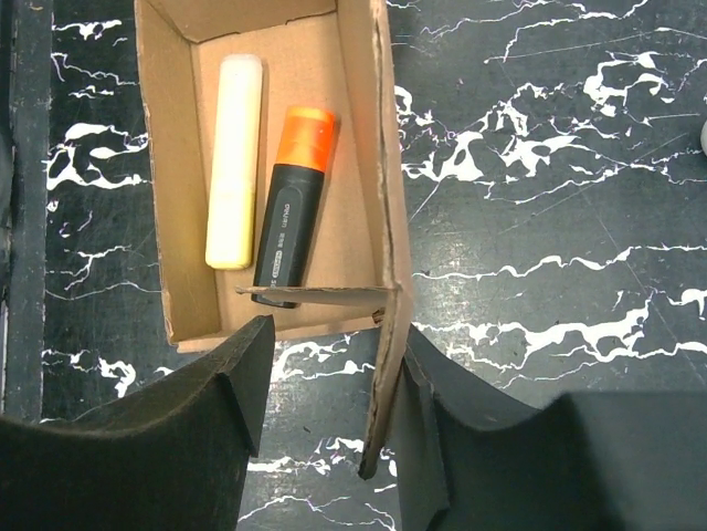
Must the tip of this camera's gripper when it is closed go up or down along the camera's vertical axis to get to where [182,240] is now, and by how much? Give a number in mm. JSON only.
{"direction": "up", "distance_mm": 31}

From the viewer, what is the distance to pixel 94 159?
0.279 meters

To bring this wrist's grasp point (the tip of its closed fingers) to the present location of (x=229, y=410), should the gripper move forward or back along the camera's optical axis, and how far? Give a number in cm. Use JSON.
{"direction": "back", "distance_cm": 5.4}

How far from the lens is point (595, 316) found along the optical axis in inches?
9.62

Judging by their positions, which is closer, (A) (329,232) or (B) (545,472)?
(B) (545,472)

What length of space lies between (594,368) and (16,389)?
0.320m

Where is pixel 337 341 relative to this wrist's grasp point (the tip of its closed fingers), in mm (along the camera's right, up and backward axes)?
(0, -21, -106)

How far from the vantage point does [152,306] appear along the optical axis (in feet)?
0.874

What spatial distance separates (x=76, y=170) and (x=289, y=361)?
169 mm

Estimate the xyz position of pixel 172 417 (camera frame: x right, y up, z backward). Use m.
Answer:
(-0.026, -0.022, -0.069)

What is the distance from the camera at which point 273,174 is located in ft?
0.826

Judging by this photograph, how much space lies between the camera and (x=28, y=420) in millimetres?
266

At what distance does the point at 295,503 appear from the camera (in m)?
0.248

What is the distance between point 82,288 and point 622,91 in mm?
318

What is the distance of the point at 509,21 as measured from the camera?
265 millimetres

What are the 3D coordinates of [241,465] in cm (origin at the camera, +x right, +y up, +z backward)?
(-2.5, -4.4, -10.4)

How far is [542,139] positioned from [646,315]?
105mm

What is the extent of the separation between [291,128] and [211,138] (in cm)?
5.2

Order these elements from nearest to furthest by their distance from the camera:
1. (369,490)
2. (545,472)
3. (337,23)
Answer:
(545,472), (369,490), (337,23)

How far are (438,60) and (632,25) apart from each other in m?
0.106

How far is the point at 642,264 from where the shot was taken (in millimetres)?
245

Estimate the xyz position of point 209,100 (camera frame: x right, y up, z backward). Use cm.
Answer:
(-8.2, 9.4, -27.3)

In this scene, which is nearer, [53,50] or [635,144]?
[635,144]

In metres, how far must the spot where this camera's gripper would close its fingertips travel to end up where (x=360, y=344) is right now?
0.108

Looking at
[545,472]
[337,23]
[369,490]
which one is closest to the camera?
[545,472]

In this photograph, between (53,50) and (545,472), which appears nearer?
(545,472)

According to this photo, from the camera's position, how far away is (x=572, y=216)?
251 millimetres
